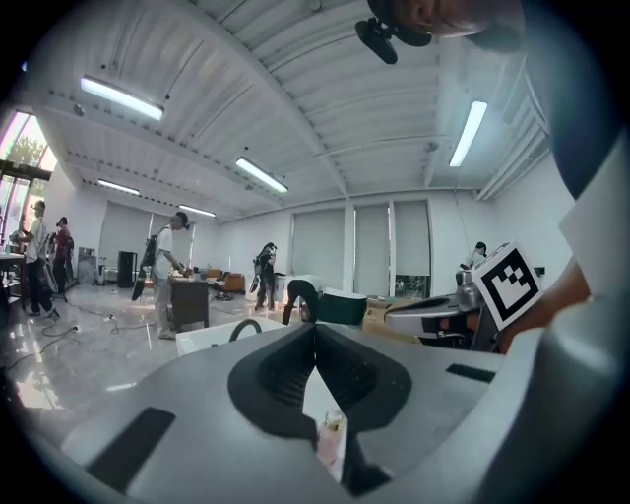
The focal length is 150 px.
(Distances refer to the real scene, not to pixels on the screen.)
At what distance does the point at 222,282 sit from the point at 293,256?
2764 millimetres

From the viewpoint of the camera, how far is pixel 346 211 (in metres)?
3.623

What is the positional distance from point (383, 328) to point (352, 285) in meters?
1.813

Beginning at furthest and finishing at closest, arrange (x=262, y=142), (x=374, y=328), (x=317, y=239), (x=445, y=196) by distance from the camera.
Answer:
1. (x=317, y=239)
2. (x=445, y=196)
3. (x=262, y=142)
4. (x=374, y=328)

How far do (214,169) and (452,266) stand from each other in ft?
16.903

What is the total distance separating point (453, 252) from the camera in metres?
2.392

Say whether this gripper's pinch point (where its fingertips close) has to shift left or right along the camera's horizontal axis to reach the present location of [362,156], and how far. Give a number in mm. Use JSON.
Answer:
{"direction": "right", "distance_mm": 845}

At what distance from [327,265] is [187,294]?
304.0cm

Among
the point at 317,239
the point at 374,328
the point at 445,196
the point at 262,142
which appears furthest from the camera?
the point at 317,239

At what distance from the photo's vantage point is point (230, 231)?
5.537 meters

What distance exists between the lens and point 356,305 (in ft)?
8.739

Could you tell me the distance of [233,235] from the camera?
5.460 meters

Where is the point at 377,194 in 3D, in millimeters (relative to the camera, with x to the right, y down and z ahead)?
(1535, -1373, 3312)

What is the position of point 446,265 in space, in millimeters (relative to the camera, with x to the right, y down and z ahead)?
(2701, 289, 2446)

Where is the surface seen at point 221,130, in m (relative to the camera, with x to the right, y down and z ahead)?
(-1.386, -1.826, 1.665)

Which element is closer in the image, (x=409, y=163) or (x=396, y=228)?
(x=409, y=163)

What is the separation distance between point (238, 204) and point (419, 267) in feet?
18.019

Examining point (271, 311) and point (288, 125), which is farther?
point (271, 311)

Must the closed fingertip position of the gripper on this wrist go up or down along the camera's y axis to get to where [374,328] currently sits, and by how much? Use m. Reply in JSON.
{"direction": "down", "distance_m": 0.914}

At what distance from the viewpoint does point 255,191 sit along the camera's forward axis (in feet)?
11.372

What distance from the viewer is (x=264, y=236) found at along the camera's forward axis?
15.619 ft

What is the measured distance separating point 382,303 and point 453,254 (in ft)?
6.083

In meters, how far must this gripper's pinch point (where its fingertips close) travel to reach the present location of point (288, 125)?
2.456

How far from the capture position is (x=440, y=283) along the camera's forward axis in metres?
2.476

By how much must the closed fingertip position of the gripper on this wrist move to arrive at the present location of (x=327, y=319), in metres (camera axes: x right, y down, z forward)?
(0.254, 1.287, 2.650)

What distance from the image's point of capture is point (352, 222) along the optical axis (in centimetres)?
352.6

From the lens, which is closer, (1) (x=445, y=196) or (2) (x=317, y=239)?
(1) (x=445, y=196)
